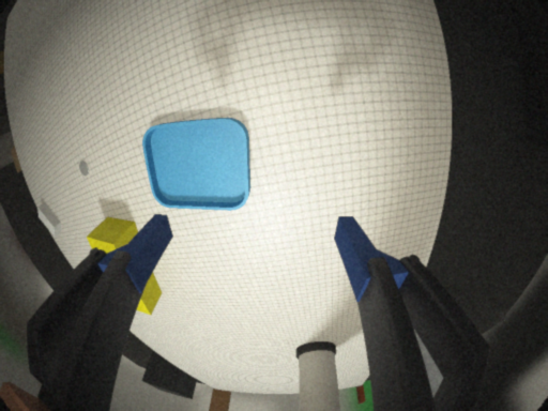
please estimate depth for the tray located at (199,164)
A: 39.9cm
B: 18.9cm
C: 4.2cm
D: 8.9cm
B: 18.9cm

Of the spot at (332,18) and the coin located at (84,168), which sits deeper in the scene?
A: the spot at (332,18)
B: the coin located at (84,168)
B: the coin located at (84,168)

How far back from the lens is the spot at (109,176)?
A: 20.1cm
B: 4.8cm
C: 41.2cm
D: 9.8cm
A: 20.1cm

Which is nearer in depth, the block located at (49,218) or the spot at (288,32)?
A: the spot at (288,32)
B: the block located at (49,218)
A: the spot at (288,32)

